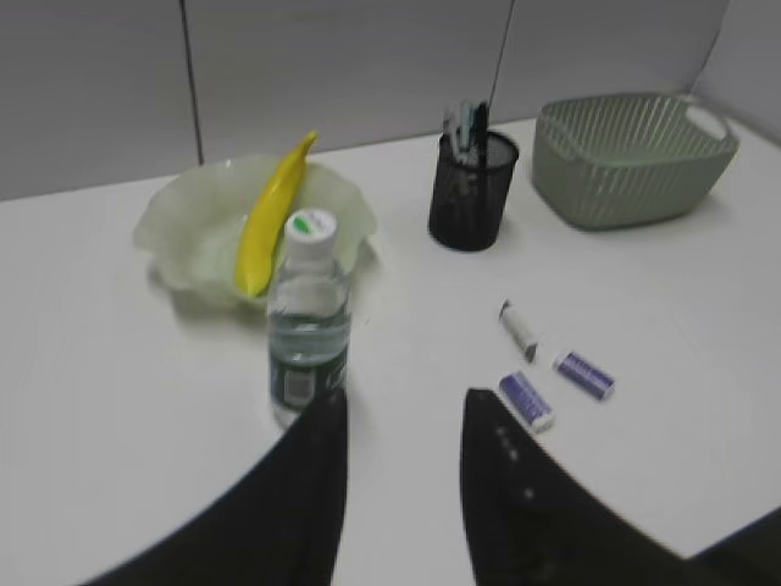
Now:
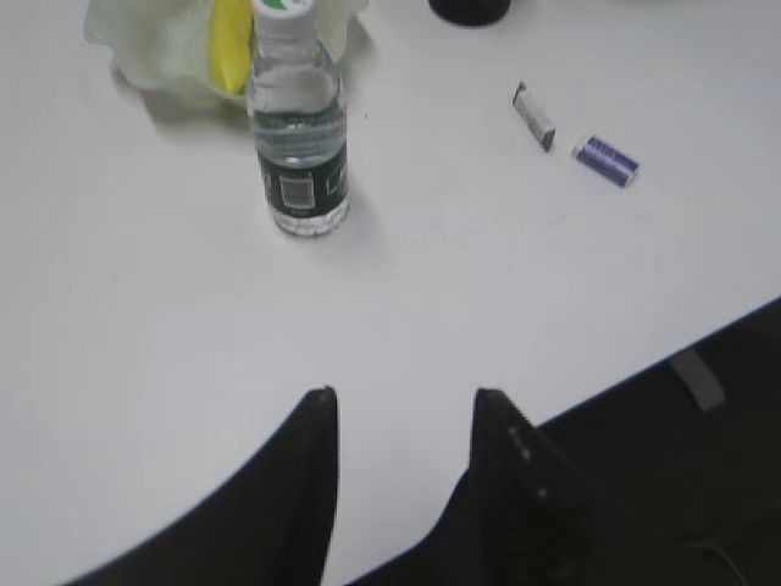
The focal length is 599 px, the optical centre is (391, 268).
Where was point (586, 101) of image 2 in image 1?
[564, 321]
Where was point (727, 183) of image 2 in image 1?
[698, 403]
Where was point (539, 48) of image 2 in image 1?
[523, 273]
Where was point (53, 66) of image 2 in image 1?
[97, 264]
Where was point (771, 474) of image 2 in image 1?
out of view
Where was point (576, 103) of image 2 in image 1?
[556, 321]
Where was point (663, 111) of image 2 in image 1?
[634, 334]
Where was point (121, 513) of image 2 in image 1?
out of view
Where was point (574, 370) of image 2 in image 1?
hidden
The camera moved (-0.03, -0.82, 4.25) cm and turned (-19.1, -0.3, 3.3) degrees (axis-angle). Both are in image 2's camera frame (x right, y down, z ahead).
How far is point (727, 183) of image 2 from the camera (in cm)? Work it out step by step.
Same point in image 1: (698, 403)
Lens distortion: small
Corrected for the turn = (698, 403) rotated by (19.1, 0.3, -3.3) degrees = (699, 183)
Disparity in x = 699 - 727 = -28 px
Pixels from centre = 699 - 391 = 308 px
Depth = (focal length · move right - pixels from centre · move ahead) / disparity = (599 · (-0.03) - 308 · 4.25) / (-28) = (-17.97 - 1309) / (-28) = -1326.97 / (-28) = 47.4 cm
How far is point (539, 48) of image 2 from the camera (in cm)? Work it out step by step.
Same point in image 1: (523, 273)
Lens distortion: small
Corrected for the turn = (523, 273) rotated by (19.1, 0.3, -3.3) degrees = (528, 58)
Disparity in x = 528 - 539 = -11 px
Pixels from centre = 528 - 391 = 137 px
Depth = (focal length · move right - pixels from centre · move ahead) / disparity = (599 · (-0.03) - 137 · 4.25) / (-11) = (-17.97 - 582.25) / (-11) = -600.22 / (-11) = 54.6 cm
